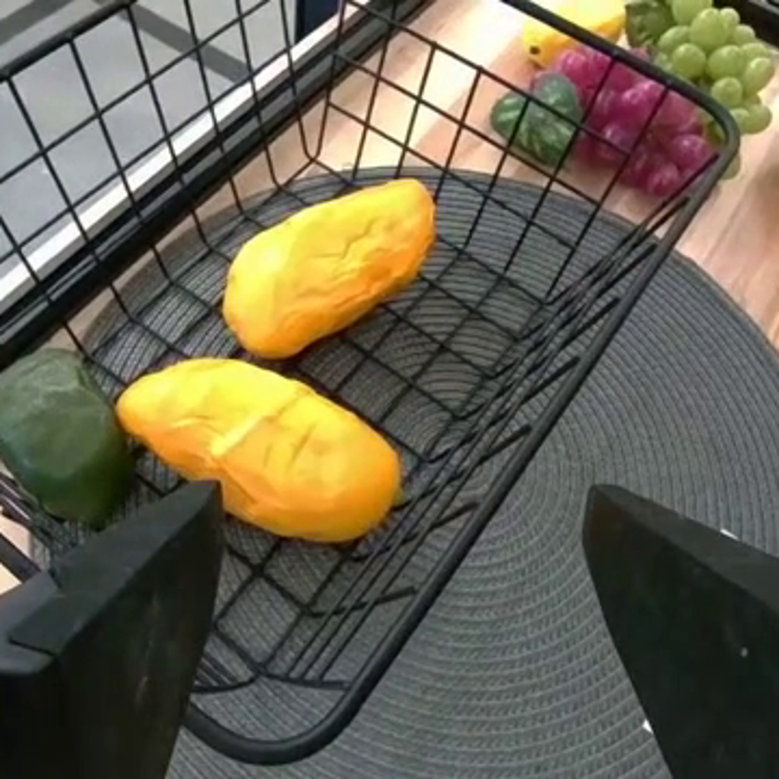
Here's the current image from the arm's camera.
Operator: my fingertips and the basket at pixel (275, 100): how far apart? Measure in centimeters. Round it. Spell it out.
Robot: thirty-six centimetres
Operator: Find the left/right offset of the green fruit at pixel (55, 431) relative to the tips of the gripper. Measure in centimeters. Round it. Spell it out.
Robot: thirteen centimetres to the left
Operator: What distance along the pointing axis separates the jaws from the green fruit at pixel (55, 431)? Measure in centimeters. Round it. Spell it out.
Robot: fifteen centimetres
